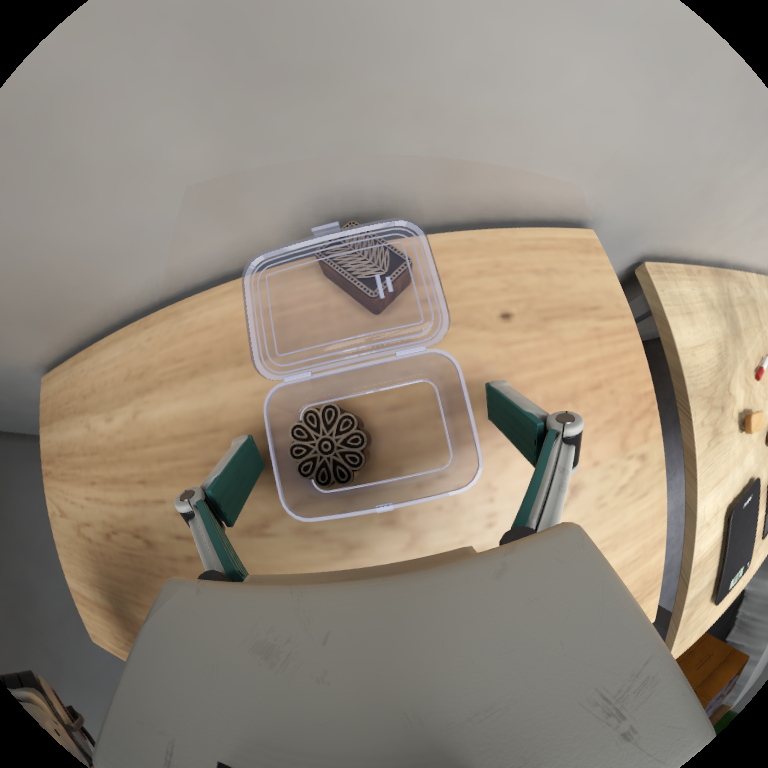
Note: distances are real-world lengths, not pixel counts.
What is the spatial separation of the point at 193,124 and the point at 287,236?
0.411 feet

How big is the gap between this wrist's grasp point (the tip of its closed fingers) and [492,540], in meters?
0.12

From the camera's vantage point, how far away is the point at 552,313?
20.8 centimetres

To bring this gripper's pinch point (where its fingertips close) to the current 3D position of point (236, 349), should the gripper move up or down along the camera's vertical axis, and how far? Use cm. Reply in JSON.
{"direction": "up", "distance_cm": 5.4}

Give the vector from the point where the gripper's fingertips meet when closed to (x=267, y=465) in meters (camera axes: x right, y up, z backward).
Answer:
(-0.077, -0.034, -0.029)

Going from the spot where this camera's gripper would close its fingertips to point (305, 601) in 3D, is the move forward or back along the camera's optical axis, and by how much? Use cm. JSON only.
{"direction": "back", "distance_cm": 12.9}

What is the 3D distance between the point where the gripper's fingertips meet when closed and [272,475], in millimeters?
88

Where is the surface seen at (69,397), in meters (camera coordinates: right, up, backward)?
(-0.414, -0.018, -0.223)

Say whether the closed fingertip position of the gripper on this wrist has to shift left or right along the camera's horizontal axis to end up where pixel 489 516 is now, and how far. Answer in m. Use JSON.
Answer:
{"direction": "right", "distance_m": 0.084}

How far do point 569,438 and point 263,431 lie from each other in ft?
0.64

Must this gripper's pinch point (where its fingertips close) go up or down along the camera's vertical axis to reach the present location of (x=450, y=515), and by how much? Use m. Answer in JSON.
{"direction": "down", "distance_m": 0.066}

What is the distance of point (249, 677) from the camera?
0.084ft

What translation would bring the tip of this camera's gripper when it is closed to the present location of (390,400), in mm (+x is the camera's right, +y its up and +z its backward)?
(13, 15, -33)

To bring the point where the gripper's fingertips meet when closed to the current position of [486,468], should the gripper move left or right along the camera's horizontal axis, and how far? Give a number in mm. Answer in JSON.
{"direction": "right", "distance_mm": 81}

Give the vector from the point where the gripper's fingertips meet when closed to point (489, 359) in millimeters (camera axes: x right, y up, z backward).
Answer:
(86, 44, -34)

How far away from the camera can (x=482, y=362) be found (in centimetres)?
20.4

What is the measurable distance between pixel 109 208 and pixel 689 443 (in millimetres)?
680

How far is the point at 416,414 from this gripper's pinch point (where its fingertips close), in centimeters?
4.4

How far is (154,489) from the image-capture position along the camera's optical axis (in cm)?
19.9

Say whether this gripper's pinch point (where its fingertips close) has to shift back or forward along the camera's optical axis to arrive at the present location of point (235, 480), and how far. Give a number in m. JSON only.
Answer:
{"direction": "back", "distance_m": 0.036}
